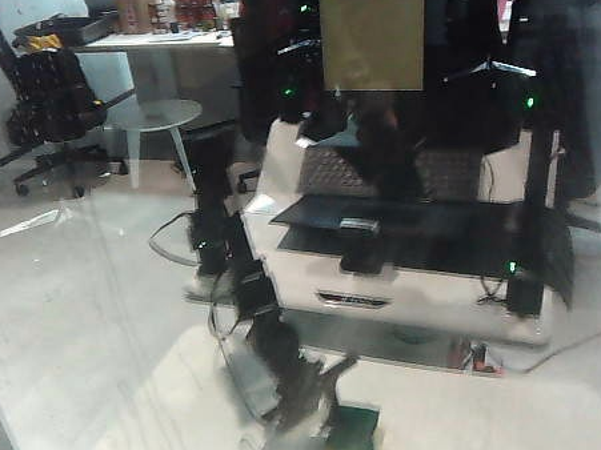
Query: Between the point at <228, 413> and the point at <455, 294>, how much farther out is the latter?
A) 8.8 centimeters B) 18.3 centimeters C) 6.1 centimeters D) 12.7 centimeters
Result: B)
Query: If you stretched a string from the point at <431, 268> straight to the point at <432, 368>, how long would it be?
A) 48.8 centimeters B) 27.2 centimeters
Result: B)
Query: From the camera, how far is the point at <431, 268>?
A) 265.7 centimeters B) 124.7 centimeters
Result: B)
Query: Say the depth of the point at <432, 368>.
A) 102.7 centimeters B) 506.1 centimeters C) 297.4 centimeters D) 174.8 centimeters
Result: A)
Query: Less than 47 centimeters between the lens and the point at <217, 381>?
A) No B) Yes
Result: A)
